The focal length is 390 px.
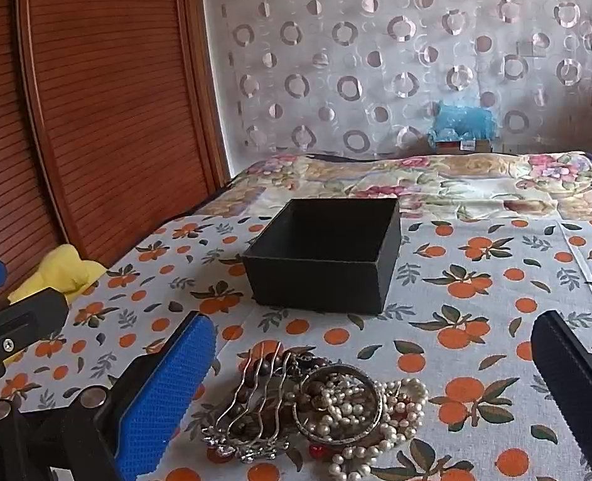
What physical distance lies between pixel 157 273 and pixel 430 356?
34.6cm

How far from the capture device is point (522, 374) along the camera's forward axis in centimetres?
23.6

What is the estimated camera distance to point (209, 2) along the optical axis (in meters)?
2.085

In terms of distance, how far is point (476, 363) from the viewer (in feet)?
0.850

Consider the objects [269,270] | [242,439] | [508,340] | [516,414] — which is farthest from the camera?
[269,270]

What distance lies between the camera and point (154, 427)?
0.082 meters

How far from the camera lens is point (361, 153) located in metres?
2.243

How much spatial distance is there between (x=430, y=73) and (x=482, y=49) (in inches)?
12.89

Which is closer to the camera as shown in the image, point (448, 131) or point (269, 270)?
point (269, 270)

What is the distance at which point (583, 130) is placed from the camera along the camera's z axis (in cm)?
164.5

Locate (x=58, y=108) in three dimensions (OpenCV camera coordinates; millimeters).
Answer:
(-647, -317, 838)

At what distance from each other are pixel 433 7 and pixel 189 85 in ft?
4.415

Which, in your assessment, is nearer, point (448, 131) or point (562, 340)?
point (562, 340)

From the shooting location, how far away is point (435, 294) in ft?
1.120

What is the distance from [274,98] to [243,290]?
206.4 centimetres

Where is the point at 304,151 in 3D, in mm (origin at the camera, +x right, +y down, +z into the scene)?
(47, -552, 2362)

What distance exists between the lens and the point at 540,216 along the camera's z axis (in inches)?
36.80

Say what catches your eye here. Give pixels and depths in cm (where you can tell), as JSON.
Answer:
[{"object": "silver wavy hair comb", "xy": [245, 402], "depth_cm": 26.7}, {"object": "pearl strand", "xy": [388, 431]}]
